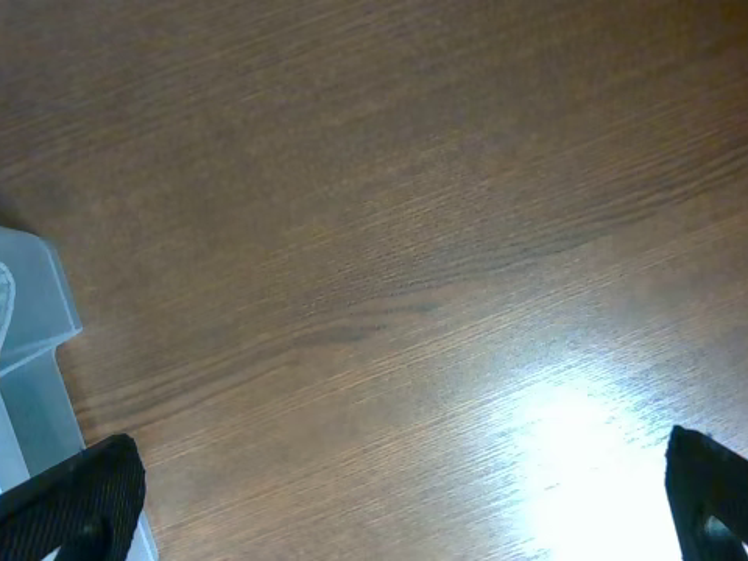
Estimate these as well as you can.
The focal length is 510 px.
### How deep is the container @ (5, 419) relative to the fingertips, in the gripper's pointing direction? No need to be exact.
4 in

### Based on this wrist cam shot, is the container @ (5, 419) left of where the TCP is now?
yes

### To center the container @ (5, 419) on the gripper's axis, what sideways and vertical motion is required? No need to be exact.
left: 6 in, down: 3 in

